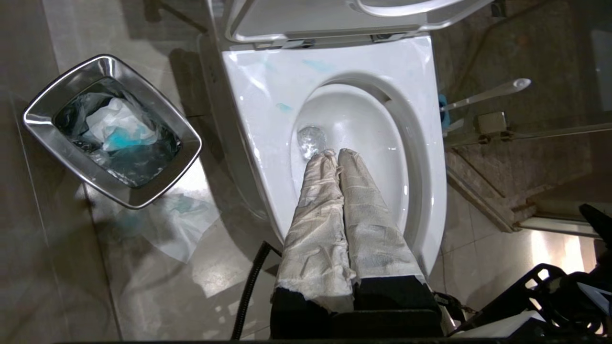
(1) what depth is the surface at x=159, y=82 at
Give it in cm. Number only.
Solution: 77.3
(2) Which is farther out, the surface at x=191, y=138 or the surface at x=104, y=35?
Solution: surface at x=104, y=35
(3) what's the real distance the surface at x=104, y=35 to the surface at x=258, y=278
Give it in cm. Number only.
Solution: 72.0
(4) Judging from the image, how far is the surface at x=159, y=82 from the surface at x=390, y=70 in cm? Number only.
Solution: 56.9
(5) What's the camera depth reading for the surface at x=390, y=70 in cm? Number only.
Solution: 53.0
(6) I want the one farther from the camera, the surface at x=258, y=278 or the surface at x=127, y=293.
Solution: surface at x=258, y=278
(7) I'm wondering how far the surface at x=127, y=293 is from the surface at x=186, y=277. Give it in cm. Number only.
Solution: 13.5
